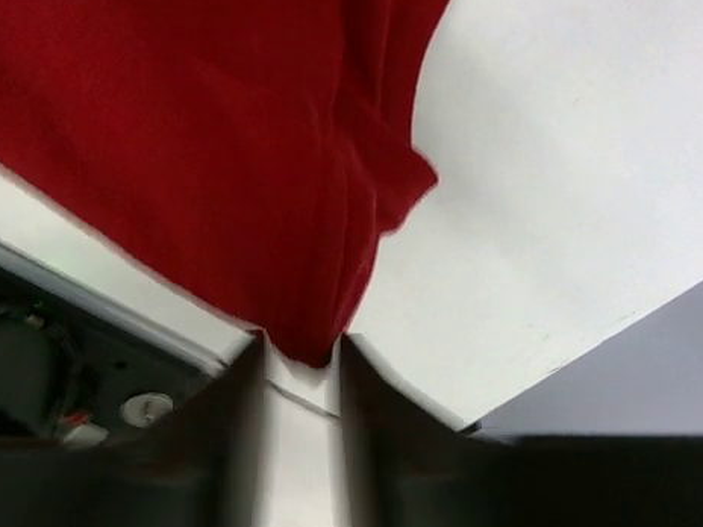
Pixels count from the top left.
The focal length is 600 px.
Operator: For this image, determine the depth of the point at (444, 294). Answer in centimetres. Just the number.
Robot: 30.9
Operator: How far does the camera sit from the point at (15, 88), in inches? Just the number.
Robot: 7.8
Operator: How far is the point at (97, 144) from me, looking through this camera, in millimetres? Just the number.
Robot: 211
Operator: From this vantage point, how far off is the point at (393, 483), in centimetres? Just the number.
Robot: 6.4
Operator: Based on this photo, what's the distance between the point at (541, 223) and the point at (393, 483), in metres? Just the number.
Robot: 0.243
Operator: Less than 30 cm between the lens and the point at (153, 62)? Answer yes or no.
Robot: yes
